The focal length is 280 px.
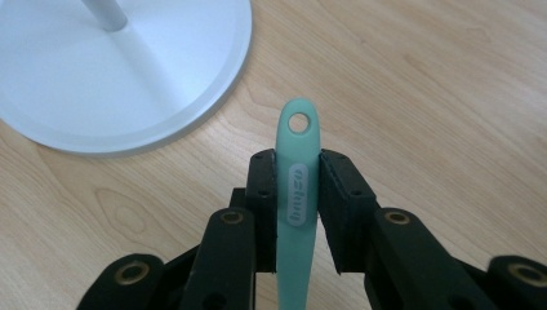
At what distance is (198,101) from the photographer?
19.7 centimetres

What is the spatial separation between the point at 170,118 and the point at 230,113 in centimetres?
4.2

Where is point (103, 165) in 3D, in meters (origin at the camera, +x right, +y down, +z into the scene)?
(-0.117, 0.007, 0.193)

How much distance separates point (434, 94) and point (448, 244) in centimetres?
10.9

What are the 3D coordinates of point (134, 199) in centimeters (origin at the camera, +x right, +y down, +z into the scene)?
(-9.3, 3.0, 18.8)

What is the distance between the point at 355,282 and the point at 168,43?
0.212 metres

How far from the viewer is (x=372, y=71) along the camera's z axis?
0.216 m

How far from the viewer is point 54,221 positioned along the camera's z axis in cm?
18.2

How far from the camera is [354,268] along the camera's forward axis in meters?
0.080

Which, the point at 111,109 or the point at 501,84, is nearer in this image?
the point at 111,109

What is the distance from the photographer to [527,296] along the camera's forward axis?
5.0cm

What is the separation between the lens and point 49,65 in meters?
0.201

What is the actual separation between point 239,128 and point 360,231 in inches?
5.54

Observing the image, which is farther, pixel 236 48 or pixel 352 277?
pixel 236 48

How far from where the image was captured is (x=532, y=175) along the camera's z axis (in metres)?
0.199

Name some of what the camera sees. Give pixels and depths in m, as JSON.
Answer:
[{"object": "pale green handle", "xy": [297, 175], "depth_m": 0.103}]

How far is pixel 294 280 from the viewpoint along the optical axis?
126 mm
